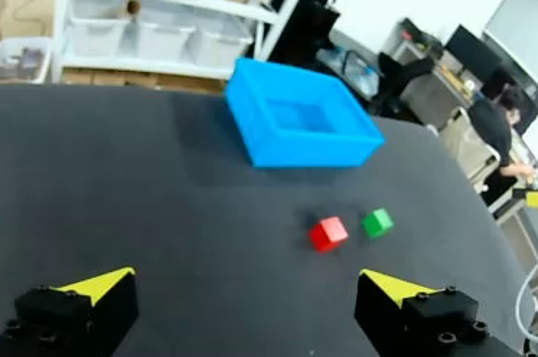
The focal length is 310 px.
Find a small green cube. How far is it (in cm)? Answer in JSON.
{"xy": [375, 223], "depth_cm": 40.3}
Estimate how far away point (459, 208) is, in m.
0.60
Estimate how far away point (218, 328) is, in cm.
24.6
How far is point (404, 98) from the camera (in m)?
2.90
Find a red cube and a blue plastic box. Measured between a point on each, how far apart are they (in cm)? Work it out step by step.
Red cube: at (328, 233), depth ≈ 34.4 cm
Blue plastic box: at (299, 118), depth ≈ 54.0 cm
Offset across the image ≈ 16.3 cm
Depth offset = 54.0 - 34.4 = 19.6 cm
Distance = sqrt(offset across the image^2 + depth offset^2) = sqrt(16.3^2 + 19.6^2) = 25.5 cm
